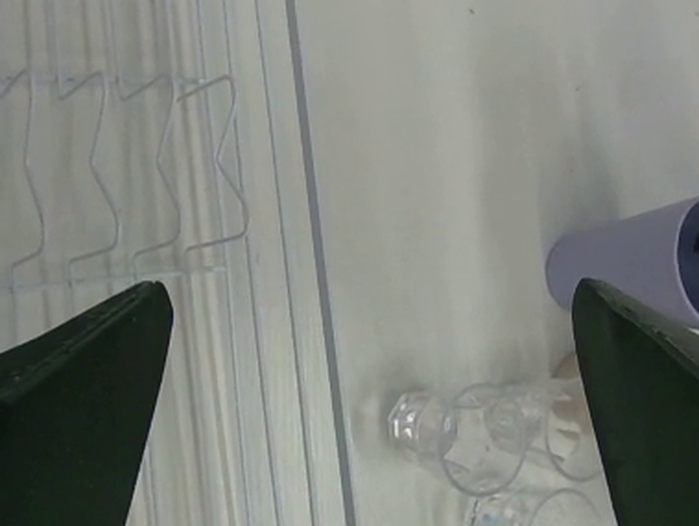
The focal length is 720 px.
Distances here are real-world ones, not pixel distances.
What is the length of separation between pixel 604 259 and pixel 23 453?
448mm

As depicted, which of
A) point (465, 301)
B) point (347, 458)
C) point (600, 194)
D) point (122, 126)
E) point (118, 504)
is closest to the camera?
point (118, 504)

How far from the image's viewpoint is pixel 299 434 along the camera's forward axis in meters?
0.448

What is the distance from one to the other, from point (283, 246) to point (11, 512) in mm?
362

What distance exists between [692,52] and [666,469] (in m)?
0.652

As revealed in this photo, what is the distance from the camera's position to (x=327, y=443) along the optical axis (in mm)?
456

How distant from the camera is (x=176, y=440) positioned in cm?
41.2

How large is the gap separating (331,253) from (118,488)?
34.2 cm

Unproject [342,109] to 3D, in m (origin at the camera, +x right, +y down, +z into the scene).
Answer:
(-0.005, -0.103, 0.477)

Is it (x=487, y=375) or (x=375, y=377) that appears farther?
(x=487, y=375)

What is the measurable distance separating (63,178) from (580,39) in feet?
1.381

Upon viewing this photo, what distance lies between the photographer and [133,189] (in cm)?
41.1

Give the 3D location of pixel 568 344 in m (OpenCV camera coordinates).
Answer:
(0.164, 0.060, 0.540)

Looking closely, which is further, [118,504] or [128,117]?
[128,117]

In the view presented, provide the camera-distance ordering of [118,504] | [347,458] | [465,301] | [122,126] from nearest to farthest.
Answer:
[118,504] → [122,126] → [347,458] → [465,301]

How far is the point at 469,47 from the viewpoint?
1.737 ft

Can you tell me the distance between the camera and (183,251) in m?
0.421

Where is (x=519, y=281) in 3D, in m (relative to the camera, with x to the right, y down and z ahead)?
(0.125, 0.013, 0.533)

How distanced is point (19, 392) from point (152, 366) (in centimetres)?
5.1

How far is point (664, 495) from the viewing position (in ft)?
0.340

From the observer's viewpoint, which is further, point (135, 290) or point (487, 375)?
point (487, 375)

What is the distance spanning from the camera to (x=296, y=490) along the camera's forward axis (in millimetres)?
443

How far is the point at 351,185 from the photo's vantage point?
47.6cm
